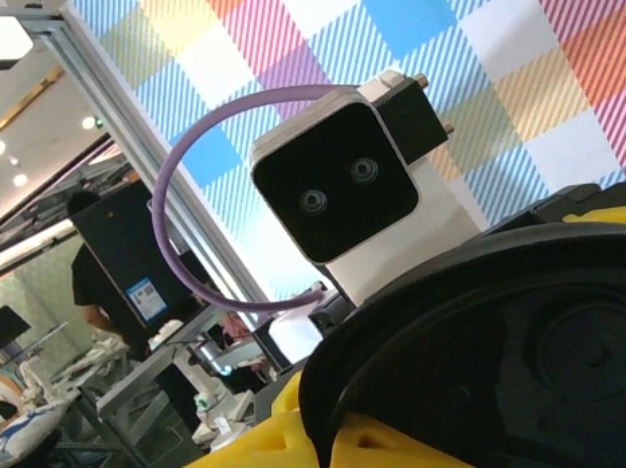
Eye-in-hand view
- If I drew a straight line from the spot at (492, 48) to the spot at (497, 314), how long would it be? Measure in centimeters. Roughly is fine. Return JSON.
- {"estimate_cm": 64}
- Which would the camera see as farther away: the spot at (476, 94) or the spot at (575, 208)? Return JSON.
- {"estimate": "spot at (476, 94)"}
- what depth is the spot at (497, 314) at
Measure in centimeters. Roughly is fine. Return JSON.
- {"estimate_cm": 9}
